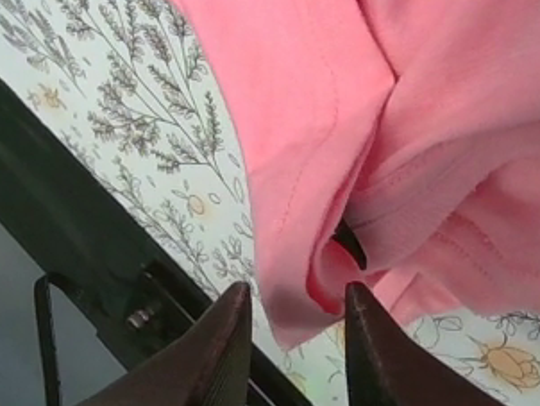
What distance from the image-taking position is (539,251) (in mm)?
177

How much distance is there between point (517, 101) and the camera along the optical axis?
0.489 ft

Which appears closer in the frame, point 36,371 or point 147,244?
point 147,244

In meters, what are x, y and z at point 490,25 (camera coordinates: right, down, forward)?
(0.048, -0.039, 0.152)

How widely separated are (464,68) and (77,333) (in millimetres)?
366

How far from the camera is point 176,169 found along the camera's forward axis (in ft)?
0.983

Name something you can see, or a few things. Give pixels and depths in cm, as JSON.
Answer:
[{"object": "rumpled pink fabric", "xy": [497, 4], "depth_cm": 14.9}]

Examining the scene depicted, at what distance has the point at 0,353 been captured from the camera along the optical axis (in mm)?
596

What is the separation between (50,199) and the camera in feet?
1.287

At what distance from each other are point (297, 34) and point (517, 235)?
0.077 meters

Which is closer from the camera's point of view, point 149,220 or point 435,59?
point 435,59

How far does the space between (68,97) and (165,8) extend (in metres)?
0.095

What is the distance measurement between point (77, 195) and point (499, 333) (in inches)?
9.06

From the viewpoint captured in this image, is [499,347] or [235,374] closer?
[235,374]

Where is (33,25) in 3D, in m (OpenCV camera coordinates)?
(-0.106, -0.079, 0.320)

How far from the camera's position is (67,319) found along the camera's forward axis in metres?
0.460

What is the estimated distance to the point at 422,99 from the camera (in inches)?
6.37

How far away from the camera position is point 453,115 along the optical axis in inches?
6.16
